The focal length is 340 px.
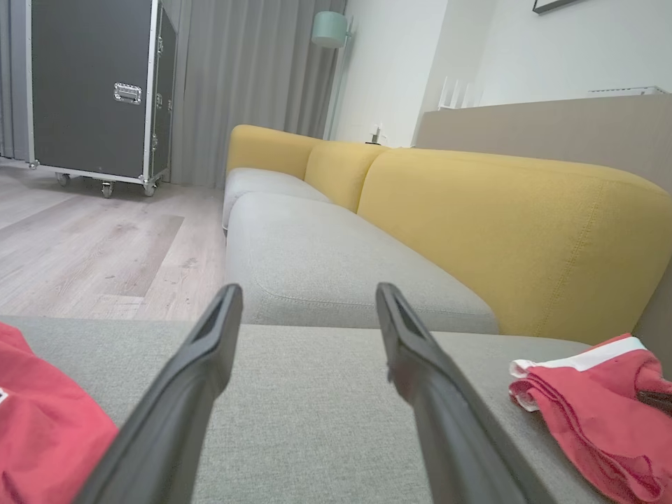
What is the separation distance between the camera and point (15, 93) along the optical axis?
265.4cm

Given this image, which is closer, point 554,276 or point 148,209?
point 554,276

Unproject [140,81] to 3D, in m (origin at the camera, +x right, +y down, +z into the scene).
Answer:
(-1.227, -1.076, 2.068)

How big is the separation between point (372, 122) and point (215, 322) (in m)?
2.586

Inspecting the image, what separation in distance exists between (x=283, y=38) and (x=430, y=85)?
2.065 m

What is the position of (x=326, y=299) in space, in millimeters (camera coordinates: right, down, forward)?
(-17, 87, 622)

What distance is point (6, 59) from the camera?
2574 millimetres

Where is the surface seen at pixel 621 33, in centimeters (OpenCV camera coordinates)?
(99.3, -76.2, 124.0)

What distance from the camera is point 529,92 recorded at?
159.2cm

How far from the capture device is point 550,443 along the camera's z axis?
0.992ft

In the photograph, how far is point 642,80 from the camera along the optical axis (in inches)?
45.75

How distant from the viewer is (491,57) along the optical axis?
1.843 m

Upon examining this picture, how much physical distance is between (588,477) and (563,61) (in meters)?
1.682

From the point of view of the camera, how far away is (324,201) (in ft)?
5.823

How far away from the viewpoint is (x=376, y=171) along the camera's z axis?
1602mm

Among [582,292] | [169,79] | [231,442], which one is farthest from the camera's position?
[169,79]

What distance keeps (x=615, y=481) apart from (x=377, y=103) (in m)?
2.485

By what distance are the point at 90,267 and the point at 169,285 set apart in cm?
32.6

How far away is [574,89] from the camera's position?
139.4cm

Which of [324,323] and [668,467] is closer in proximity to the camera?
[668,467]

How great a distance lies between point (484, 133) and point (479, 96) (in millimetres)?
592

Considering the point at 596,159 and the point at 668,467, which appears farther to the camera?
the point at 596,159

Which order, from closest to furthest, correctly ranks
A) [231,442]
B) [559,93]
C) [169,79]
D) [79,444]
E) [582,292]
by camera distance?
[79,444] → [231,442] → [582,292] → [559,93] → [169,79]
